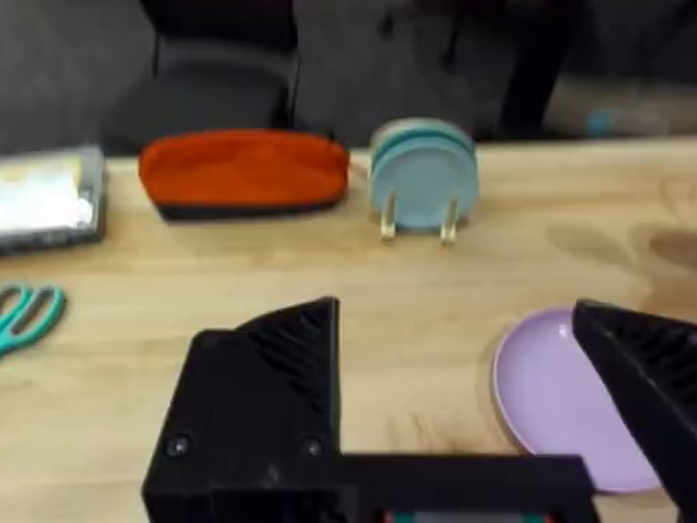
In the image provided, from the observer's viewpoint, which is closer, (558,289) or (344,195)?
(558,289)

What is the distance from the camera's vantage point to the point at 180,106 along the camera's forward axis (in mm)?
1375

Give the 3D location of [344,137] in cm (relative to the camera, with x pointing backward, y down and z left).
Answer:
(-205.1, -48.0, 1.4)

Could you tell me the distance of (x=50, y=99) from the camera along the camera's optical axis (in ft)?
7.294

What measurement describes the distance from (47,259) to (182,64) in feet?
3.543

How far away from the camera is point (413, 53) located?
242.1 cm

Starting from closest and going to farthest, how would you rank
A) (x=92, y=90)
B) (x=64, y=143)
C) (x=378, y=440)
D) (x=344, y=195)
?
1. (x=378, y=440)
2. (x=344, y=195)
3. (x=64, y=143)
4. (x=92, y=90)

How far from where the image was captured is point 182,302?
556 millimetres

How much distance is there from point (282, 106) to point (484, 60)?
1.291m

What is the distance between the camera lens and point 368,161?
696 millimetres

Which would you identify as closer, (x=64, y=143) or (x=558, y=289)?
(x=558, y=289)

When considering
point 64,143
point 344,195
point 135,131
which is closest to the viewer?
point 344,195

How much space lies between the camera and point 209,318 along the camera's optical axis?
54.3cm

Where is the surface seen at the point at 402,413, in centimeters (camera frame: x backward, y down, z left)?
(-48.5, 13.9, -5.0)

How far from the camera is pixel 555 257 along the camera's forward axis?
1.957ft

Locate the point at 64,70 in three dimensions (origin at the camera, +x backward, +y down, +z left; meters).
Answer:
(-2.344, -0.850, 1.264)

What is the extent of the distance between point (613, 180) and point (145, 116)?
111.7 cm

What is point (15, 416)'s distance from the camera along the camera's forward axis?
1.576 feet

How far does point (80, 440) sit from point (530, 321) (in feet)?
1.420

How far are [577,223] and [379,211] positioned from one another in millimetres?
238

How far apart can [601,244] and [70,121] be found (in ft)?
7.061

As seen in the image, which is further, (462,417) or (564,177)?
(564,177)

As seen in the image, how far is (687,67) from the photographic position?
2293 millimetres
